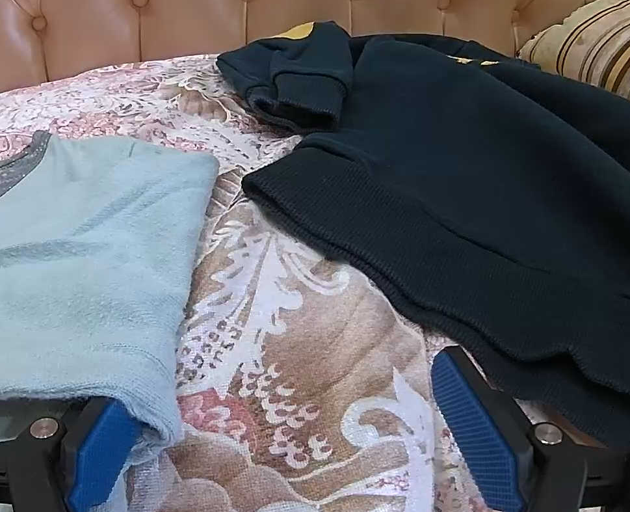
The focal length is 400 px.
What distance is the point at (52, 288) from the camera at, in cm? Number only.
13.3
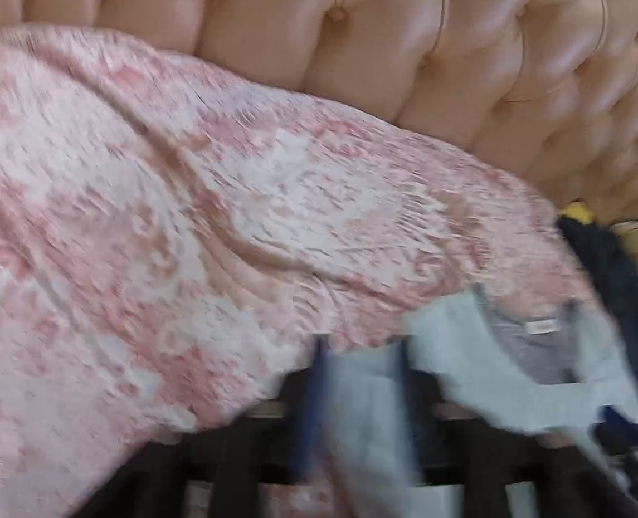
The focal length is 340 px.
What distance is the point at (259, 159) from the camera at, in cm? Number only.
24.8
